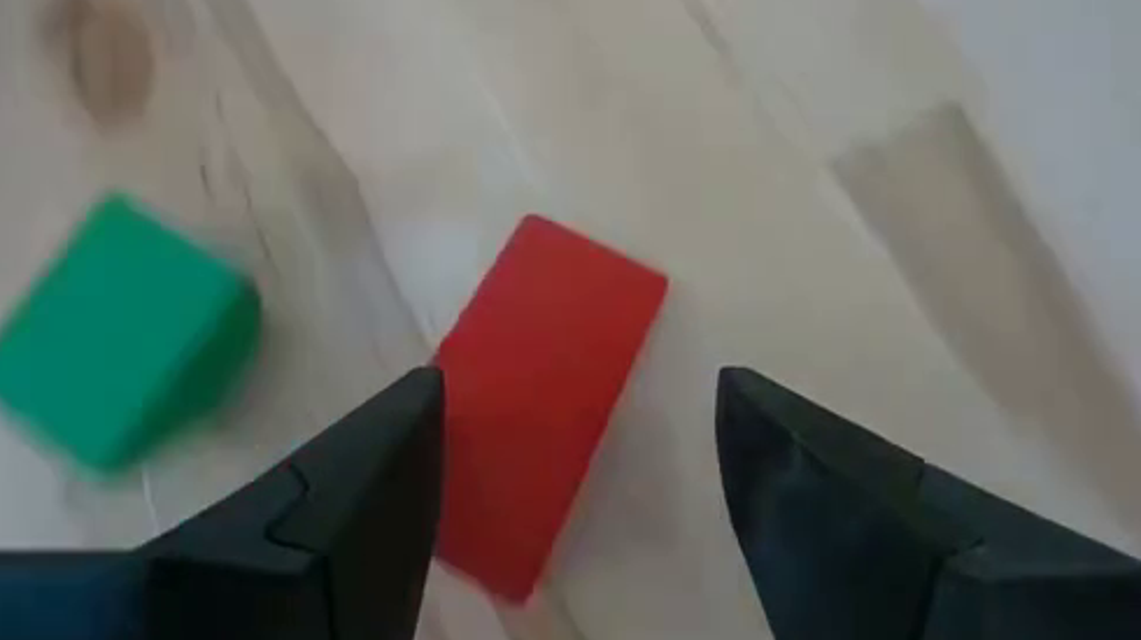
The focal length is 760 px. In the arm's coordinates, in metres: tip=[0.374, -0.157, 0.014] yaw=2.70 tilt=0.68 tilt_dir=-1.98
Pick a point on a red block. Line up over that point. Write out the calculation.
Red block: pixel (550, 396)
Spot straight below the gripper: (584, 423)
Offset right in the image ≈ -0.006 m
Offset up in the image ≈ 0.005 m
Image right, in the arm's axes = (cos(yaw), sin(yaw)) = (cos(2.70), sin(2.70)) = (-0.904, 0.427)
Image up, in the arm's axes = (-sin(yaw), cos(yaw)) = (-0.427, -0.904)
Move = offset right × image right + offset up × image up = -0.006 × (-0.904, 0.427) + 0.005 × (-0.427, -0.904) = (0.003, -0.007) m
New position = tip + move = (0.374, -0.157) + (0.003, -0.007) = (0.377, -0.164) m
Length of the move = √(0.003² + (-0.007)²) = 0.008 m
Lined up before the move (within 0.02 m)? 0.008 < 0.02, so yes
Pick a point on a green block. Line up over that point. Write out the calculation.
Green block: pixel (115, 333)
Spot straight below the gripper: (584, 423)
Offset right in the image ≈ -0.072 m
Offset up in the image ≈ 0.012 m
Image right, in the arm's axes = (cos(yaw), sin(yaw)) = (cos(2.70), sin(2.70)) = (-0.904, 0.427)
Image up, in the arm's axes = (-sin(yaw), cos(yaw)) = (-0.427, -0.904)
Move = offset right × image right + offset up × image up = -0.072 × (-0.904, 0.427) + 0.012 × (-0.427, -0.904) = (0.060, -0.042) m
New position = tip + move = (0.374, -0.157) + (0.060, -0.042) = (0.434, -0.199) m
Length of the move = √(0.060² + (-0.042)²) = 0.073 m
Lined up before the move (within 0.02 m)? 0.073 ≥ 0.02, so no
